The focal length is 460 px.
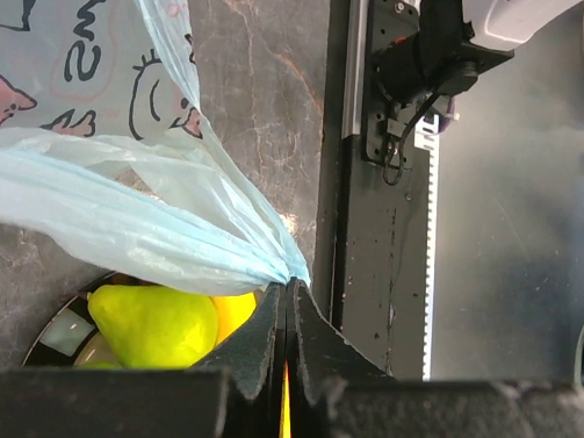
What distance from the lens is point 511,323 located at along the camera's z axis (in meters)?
0.58

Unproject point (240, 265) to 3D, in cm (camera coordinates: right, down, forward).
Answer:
(-1.7, 1.5, 14.7)

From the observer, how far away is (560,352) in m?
0.63

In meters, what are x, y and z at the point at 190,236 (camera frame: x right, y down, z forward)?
(-0.033, 0.006, 0.147)

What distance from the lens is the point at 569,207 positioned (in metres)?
0.68

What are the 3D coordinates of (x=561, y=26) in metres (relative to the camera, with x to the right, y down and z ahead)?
(0.426, -0.305, 0.722)

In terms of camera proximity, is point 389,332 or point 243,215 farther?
point 389,332

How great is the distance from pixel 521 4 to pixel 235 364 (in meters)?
0.36

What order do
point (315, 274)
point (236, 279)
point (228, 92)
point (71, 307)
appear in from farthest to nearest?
point (315, 274), point (228, 92), point (71, 307), point (236, 279)

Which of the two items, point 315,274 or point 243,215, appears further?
point 315,274

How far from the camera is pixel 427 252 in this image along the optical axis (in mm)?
522

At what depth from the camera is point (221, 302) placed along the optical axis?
1.097 feet

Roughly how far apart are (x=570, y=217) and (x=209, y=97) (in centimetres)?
57.3

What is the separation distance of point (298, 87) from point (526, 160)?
372mm

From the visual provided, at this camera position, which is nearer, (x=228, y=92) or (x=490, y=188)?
(x=228, y=92)

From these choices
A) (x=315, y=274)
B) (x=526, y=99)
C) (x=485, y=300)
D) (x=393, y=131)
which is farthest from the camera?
(x=526, y=99)

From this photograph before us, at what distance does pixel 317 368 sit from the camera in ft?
0.26

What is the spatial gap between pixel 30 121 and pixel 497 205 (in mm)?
534

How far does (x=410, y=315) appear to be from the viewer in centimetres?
49.7

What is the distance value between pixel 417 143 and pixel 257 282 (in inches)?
16.77

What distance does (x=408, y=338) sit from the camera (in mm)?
493

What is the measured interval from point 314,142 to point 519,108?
1.175ft

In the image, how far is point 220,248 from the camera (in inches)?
5.83
